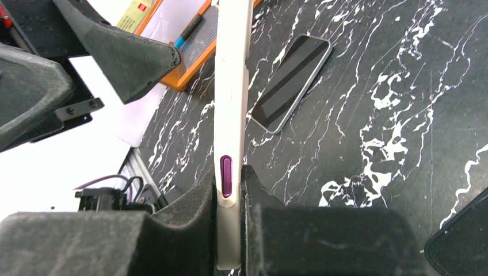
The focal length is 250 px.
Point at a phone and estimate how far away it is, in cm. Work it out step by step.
Position in the image: (307, 54)
Edge pixels: (262, 127), (318, 37)
Span in the image = √((318 − 262)² + (127 − 37)²) = 106 px
Physical span ≈ 14.8 cm
Depth = focal length × physical span / span in the image = 250 × 14.8 / 106 = 34.9 cm
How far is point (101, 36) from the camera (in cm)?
19.4
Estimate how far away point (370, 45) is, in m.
0.295
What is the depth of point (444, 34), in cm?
24.2
